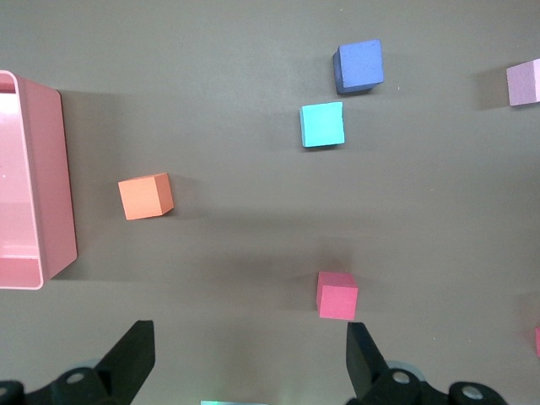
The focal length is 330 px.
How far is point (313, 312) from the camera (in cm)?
60.4
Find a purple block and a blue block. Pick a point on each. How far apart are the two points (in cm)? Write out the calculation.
Purple block: at (524, 76), depth ≈ 48.6 cm
Blue block: at (359, 72), depth ≈ 46.5 cm
Gap in the image plane ≈ 25.4 cm
Depth gap = 48.6 - 46.5 = 2.1 cm
Straight-line distance = √(gap in the image plane² + depth gap²) = √(25.4² + 2.1²) = 25.5 cm
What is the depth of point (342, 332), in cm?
61.0
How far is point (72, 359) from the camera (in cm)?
63.8
